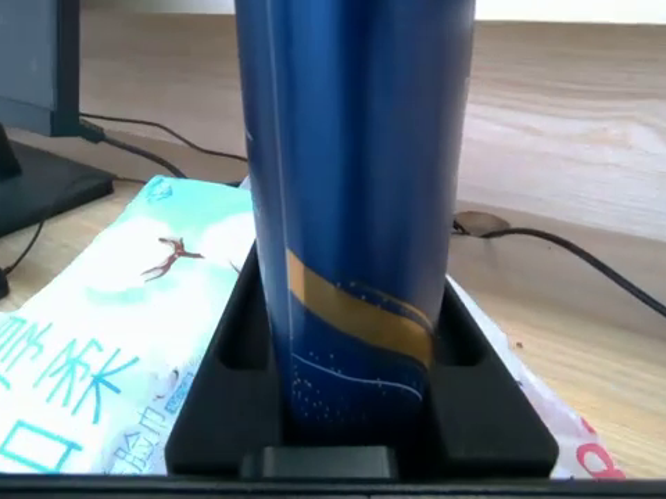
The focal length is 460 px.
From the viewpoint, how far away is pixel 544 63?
34.4cm

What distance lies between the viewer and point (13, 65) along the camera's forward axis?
260mm

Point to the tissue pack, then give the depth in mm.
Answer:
[68,374], 135 mm

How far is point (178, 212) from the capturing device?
8.32 inches

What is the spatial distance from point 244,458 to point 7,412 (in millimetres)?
108

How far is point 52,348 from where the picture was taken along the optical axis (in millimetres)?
142

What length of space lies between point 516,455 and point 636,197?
369 millimetres

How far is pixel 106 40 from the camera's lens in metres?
0.514

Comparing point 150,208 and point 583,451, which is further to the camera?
point 150,208

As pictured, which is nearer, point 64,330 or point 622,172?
point 64,330

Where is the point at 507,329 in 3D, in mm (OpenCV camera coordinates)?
(104, 48, 281)

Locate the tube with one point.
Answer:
(354,165)

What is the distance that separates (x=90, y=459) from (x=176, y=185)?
0.152 metres

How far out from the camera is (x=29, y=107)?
25.8cm

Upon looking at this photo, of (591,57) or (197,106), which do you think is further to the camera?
(197,106)

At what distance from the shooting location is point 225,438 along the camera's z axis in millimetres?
65

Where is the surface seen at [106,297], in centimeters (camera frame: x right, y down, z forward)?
(-8.4, 1.8, 16.2)

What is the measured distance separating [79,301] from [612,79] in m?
0.365

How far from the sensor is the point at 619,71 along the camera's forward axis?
328mm
